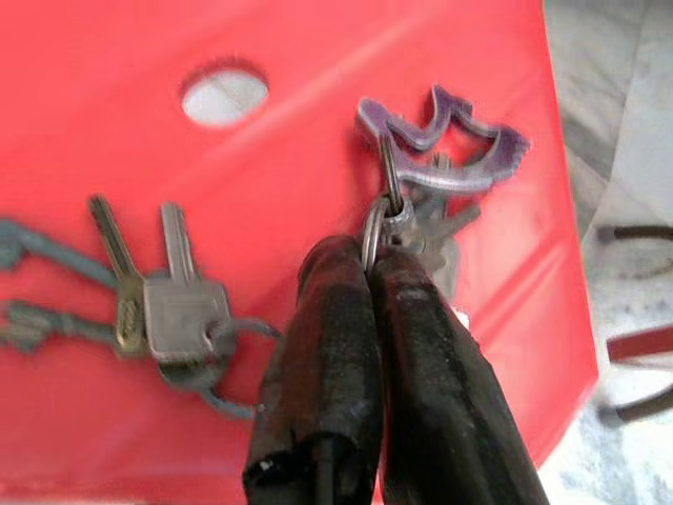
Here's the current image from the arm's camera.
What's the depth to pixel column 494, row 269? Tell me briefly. Roughly 13.6 centimetres.
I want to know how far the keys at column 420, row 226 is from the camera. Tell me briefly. Roughly 12.4 centimetres from the viewpoint.
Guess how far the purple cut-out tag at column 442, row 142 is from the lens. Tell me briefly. About 13.2 centimetres from the camera.
